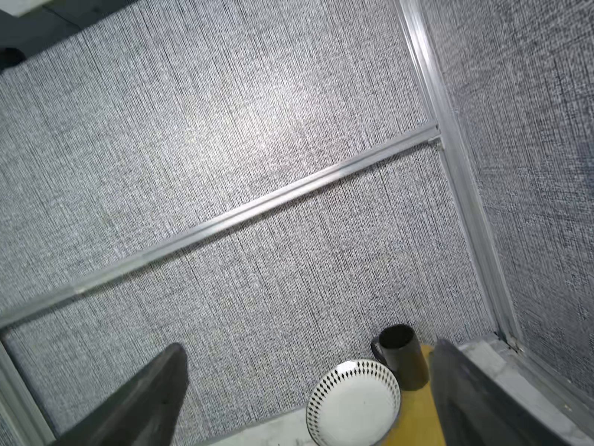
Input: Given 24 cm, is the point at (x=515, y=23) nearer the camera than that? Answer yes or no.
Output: no
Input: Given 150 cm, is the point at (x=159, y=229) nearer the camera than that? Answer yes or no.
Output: yes
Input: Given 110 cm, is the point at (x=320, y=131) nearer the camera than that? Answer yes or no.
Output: yes
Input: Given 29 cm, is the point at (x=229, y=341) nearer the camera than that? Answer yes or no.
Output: no
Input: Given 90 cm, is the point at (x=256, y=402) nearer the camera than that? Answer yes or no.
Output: yes
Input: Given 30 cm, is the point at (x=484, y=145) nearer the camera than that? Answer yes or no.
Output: no
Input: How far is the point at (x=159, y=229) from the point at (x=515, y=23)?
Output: 73.0 cm
